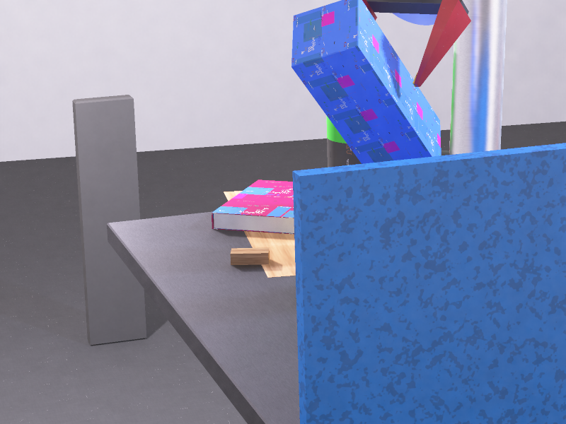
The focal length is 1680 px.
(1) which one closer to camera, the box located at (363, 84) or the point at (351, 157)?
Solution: the box located at (363, 84)
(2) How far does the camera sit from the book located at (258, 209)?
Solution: around 2.33 m
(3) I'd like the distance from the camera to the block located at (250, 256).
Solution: around 2.16 m
